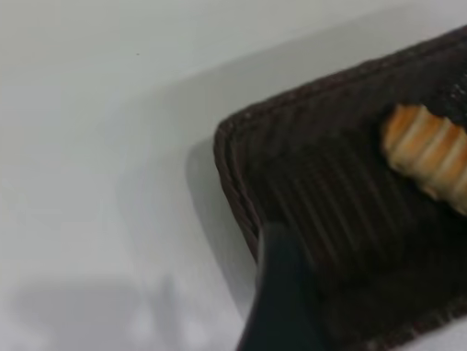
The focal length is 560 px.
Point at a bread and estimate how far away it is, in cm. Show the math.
Location: (431, 157)
Edge pixels: (418, 186), (455, 125)
Span in the image = √((455 − 418)² + (186 − 125)²) = 71 px
True span ≈ 6.2 cm
Distance = focal length × true span ÷ span in the image = 560 × 6.2 ÷ 71 = 48.9 cm
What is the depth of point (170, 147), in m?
0.518
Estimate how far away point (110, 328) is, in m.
0.463
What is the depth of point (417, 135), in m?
0.489
